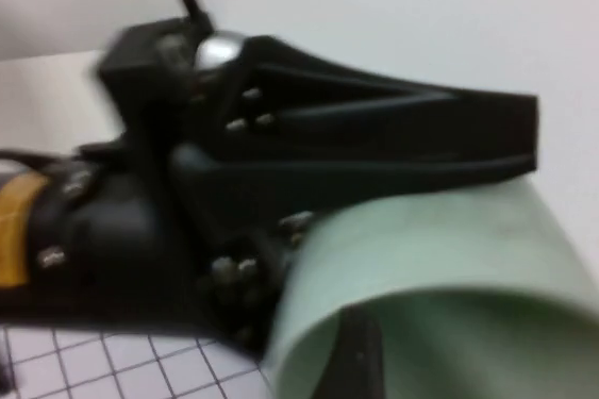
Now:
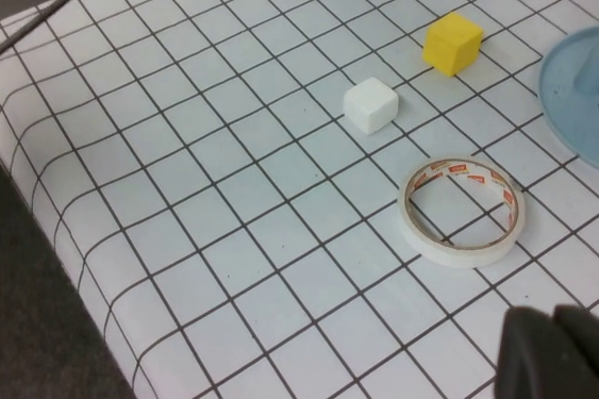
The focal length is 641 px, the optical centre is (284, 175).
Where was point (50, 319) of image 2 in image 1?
out of view
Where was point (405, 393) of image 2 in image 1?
out of view
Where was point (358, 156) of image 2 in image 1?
out of view
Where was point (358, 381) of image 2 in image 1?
out of view
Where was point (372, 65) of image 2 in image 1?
out of view
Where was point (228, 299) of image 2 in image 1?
out of view
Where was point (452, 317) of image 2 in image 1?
out of view
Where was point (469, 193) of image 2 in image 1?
out of view
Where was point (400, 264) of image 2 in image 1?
out of view
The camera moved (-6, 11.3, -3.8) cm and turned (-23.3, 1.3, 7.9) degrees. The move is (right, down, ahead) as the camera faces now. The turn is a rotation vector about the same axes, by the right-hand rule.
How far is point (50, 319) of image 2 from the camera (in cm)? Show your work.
In image 1: out of view, so can't triangulate
Depth ≈ 125.0 cm
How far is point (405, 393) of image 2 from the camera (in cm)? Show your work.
In image 1: out of view, so can't triangulate
Depth ≈ 41.4 cm
